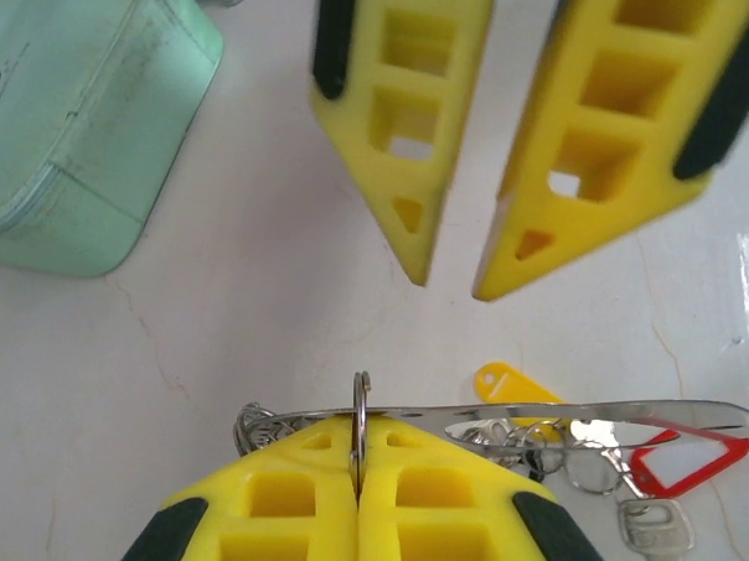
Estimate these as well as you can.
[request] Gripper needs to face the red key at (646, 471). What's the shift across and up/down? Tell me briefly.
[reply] Go 12 centimeters to the right and 10 centimeters down.
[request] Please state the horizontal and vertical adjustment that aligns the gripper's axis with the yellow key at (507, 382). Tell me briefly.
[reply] It's 7 centimeters to the right and 8 centimeters down.
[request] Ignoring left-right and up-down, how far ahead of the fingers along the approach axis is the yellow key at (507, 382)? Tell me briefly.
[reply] 12 centimeters along the approach axis.
